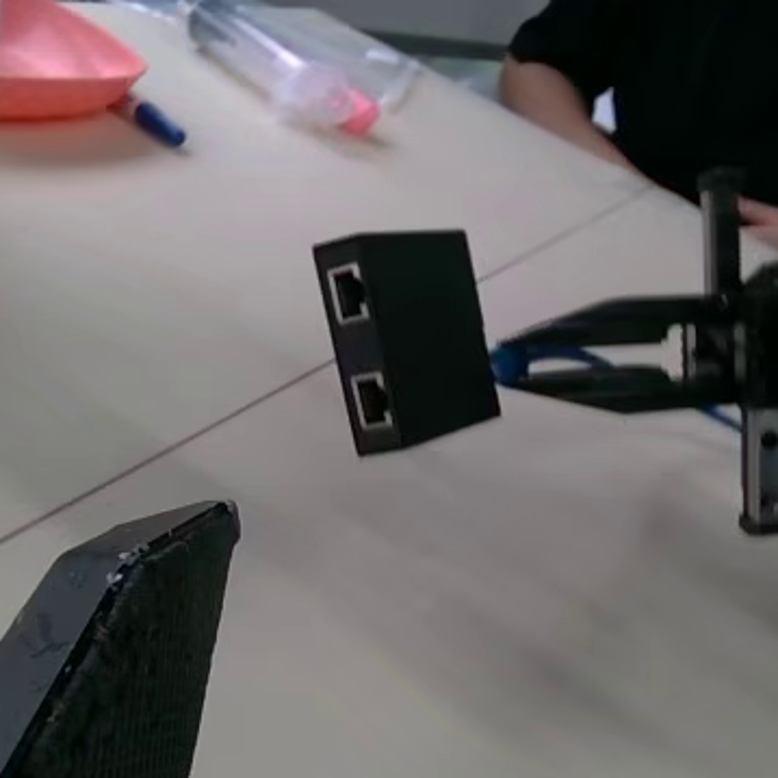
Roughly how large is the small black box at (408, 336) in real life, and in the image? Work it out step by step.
Actual size ≈ 5.5 cm
Endpoints: (387, 235), (431, 438)
Size in the image = √((431 - 387)² + (438 - 235)²) = 208 px
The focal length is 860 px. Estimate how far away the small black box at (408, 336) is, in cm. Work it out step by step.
Distance from the camera = focal length × actual size / size in the image = 860 × 5.5 / 208 = 22.7 cm
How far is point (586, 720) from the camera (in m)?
0.250
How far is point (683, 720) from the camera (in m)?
0.263
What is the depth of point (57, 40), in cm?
44.4
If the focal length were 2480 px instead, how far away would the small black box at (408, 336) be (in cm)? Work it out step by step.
Distance from the camera = focal length × actual size / size in the image = 2480 × 5.5 / 208 = 65.6 cm
